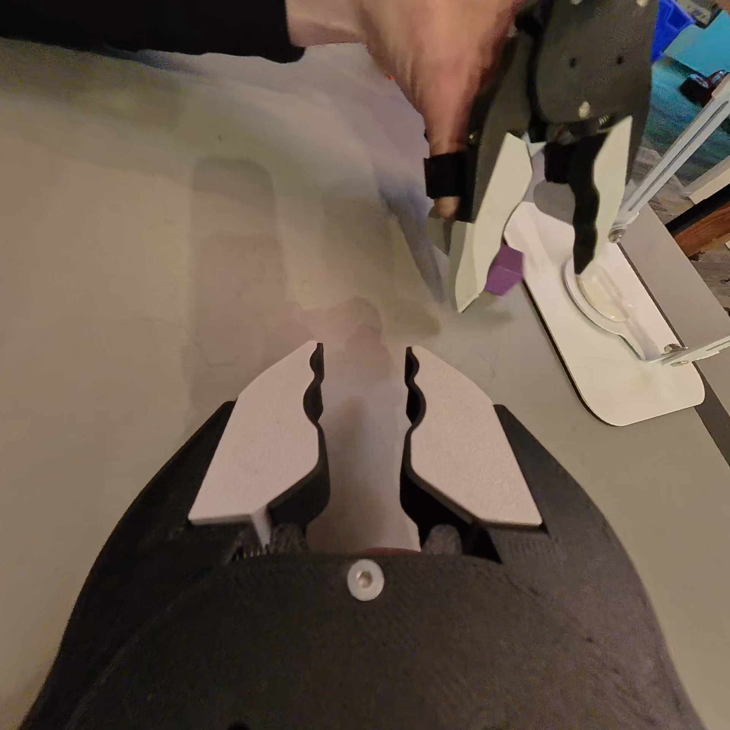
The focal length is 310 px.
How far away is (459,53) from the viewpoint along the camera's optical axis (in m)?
0.15

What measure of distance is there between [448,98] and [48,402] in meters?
0.23

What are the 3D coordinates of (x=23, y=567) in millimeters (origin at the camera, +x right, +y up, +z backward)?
(-116, -69, -104)

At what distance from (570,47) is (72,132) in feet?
0.85

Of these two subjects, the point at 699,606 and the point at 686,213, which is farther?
the point at 686,213

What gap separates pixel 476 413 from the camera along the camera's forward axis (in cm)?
9.0

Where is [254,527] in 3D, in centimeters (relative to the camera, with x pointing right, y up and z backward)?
(-2.3, -3.3, -6.3)

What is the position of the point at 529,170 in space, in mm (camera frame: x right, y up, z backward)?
(85, 101, -159)

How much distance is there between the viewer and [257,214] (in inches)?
7.76

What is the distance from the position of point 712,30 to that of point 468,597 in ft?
24.74

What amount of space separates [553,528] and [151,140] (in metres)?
0.28

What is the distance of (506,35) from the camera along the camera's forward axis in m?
0.15

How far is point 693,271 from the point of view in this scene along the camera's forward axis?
39.0 centimetres

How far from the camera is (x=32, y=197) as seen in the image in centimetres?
15.4

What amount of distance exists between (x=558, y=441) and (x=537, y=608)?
0.19 m

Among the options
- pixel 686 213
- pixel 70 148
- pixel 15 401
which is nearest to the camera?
pixel 15 401

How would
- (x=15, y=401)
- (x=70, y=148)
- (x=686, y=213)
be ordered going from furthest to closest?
(x=686, y=213), (x=70, y=148), (x=15, y=401)

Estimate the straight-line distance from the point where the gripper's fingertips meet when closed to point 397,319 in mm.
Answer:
65

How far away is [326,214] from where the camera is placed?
0.714ft

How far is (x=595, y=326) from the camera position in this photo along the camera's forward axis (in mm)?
265

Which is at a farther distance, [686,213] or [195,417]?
[686,213]

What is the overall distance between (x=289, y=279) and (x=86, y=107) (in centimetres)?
16.1

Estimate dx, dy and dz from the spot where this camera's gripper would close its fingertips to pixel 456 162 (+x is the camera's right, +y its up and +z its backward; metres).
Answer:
(0.048, 0.100, -0.017)

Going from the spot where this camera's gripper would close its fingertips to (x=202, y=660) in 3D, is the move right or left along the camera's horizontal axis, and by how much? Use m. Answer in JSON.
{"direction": "left", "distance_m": 0.023}

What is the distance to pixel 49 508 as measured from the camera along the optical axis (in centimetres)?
11.2

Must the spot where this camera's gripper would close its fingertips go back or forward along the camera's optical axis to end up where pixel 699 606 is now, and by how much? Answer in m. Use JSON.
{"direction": "forward", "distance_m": 0.044}

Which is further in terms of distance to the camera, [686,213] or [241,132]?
[686,213]
